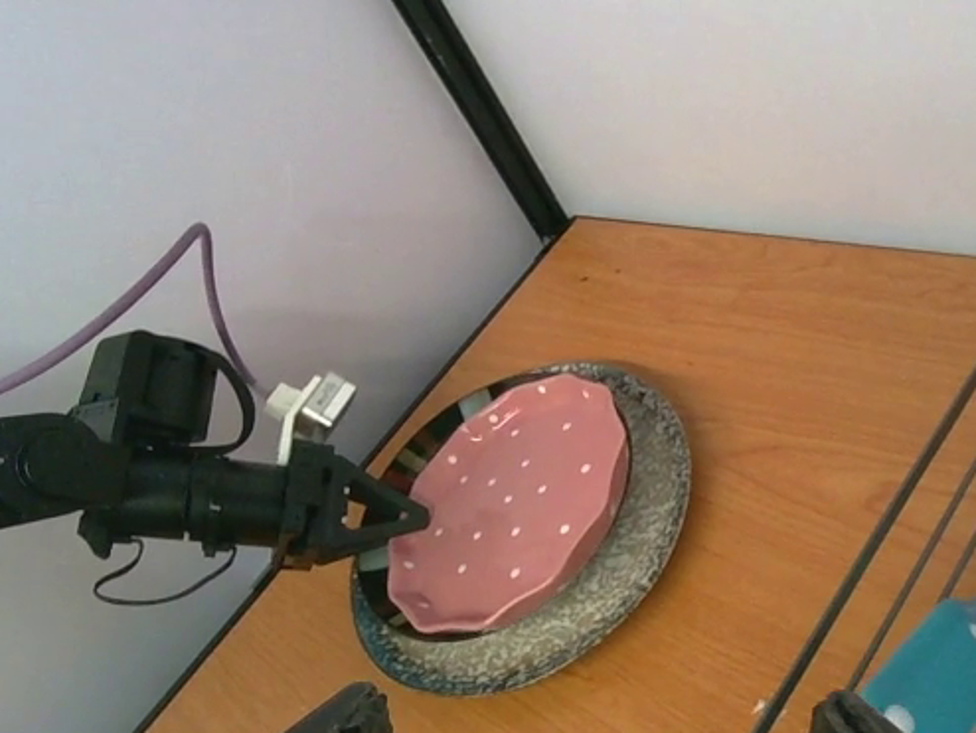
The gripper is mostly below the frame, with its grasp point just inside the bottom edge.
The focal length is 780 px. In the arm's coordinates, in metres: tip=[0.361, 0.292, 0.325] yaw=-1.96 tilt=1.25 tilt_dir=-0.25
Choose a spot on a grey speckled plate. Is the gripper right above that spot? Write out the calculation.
Grey speckled plate: pixel (485, 662)
Going straight down, the gripper lands: below the image
Gap right in the image: about -0.214 m
Gap up in the image: about 0.191 m
Image right, in the arm's axes = (cos(yaw), sin(yaw)) = (cos(-1.96), sin(-1.96)) = (-0.379, -0.925)
Image up, in the arm's axes = (-sin(yaw), cos(yaw)) = (0.925, -0.379)
Move = gap right * image right + gap up * image up = -0.214 * (-0.379, -0.925) + 0.191 * (0.925, -0.379) = (0.258, 0.126) m
New position = tip + move = (0.361, 0.292) + (0.258, 0.126) = (0.619, 0.418) m
Length of the move = sqrt(0.258^2 + 0.126^2) = 0.287 m
Lined up (within 0.02 m)? 0.287 >= 0.02, so no
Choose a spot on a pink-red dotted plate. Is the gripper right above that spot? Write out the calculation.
Pink-red dotted plate: pixel (520, 492)
Going straight down, the gripper lands: below the image
Gap right in the image: about -0.179 m
Gap up in the image: about 0.297 m
Image right, in the arm's axes = (cos(yaw), sin(yaw)) = (cos(-1.96), sin(-1.96)) = (-0.379, -0.925)
Image up, in the arm's axes = (-sin(yaw), cos(yaw)) = (0.925, -0.379)
Move = gap right * image right + gap up * image up = -0.179 * (-0.379, -0.925) + 0.297 * (0.925, -0.379) = (0.343, 0.053) m
New position = tip + move = (0.361, 0.292) + (0.343, 0.053) = (0.704, 0.345) m
Length of the move = sqrt(0.343^2 + 0.053^2) = 0.347 m
Lined up (within 0.02 m)? 0.347 >= 0.02, so no
